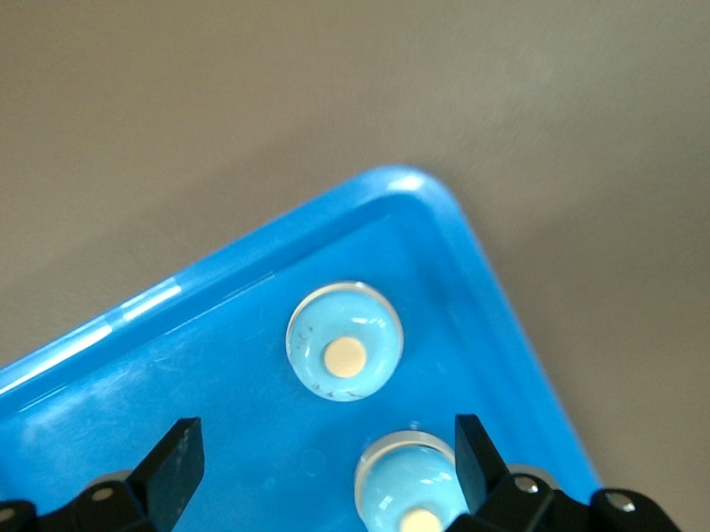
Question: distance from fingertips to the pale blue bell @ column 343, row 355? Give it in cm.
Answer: 4.8 cm

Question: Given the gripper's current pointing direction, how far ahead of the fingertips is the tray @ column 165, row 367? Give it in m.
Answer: 0.085 m

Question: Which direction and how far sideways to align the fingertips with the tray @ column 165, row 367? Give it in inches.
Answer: 3.9 in left

